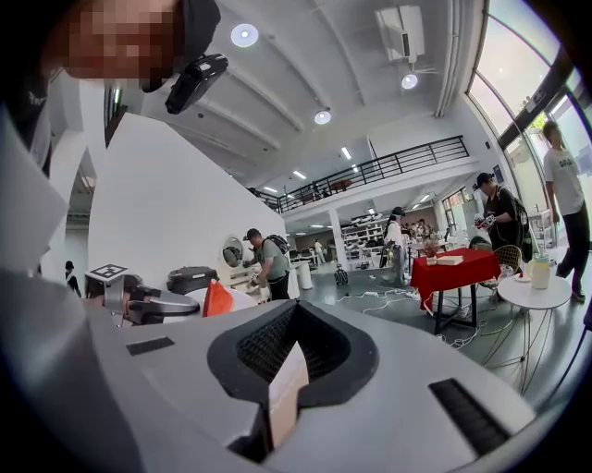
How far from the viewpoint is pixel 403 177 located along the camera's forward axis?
3.467 metres

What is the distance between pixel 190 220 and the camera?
74.15 inches

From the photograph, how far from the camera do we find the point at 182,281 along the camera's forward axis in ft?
3.655

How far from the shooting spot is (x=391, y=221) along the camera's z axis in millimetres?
2434

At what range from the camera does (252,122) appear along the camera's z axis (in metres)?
4.663

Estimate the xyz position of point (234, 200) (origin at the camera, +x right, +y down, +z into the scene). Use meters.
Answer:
(-1.365, -0.643, 2.762)

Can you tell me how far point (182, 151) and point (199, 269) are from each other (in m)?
2.194

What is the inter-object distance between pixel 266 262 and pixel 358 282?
2.456 meters

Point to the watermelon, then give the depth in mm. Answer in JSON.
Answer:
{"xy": [217, 298], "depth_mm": 168}

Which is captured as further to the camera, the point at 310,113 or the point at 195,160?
the point at 310,113

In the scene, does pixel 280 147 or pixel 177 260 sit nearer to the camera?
pixel 177 260

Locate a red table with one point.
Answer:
(453, 271)

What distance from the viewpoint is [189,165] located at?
6.500ft

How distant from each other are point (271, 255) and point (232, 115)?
5.504 meters

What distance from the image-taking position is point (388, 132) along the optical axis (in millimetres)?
3860

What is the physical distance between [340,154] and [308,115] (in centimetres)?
243.1

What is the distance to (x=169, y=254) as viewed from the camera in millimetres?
1507

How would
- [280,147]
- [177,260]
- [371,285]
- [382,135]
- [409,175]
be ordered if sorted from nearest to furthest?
[177,260], [371,285], [409,175], [382,135], [280,147]

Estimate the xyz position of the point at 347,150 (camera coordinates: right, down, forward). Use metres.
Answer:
(2.286, -3.770, 5.806)
